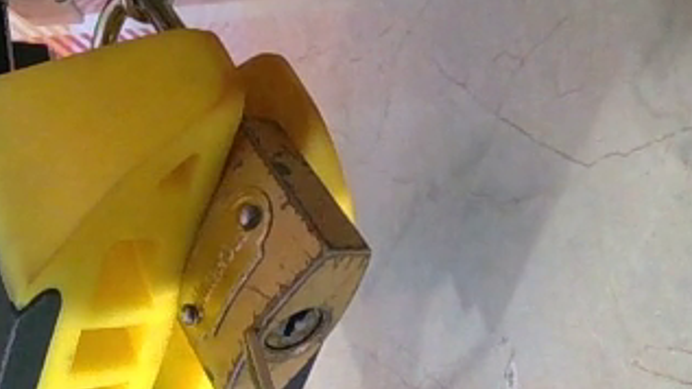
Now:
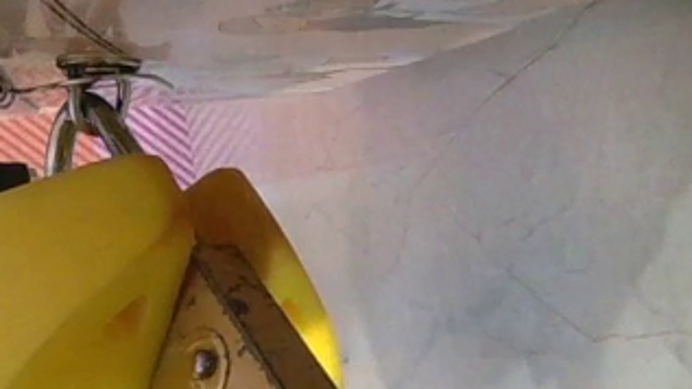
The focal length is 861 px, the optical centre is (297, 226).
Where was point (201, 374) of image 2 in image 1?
moved
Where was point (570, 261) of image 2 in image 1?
[564, 81]
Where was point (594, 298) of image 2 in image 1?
[589, 117]
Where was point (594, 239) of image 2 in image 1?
[592, 48]
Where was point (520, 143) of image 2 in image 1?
out of view
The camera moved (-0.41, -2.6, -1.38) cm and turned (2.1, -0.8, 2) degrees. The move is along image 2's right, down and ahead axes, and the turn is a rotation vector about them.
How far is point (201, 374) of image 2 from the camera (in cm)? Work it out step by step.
In image 1: it moved, so can't triangulate
Depth: about 9.9 cm
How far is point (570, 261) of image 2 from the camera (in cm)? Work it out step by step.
In image 1: (564, 81)
Lens distortion: small
With the camera's turn undone = (564, 81) rotated by (-2.1, 0.8, -2) degrees = (571, 103)
Parallax in y = 103 - 261 = -158 px
Pixels from centre = 103 - 226 = -123 px
Depth = (focal length * move down - pixels from centre * move ahead) / parallax = (861 * (-2.6) - (-123) * (-1.38)) / (-158) = (-2238.6 - 169.74) / (-158) = -2408.34 / (-158) = 15.2 cm
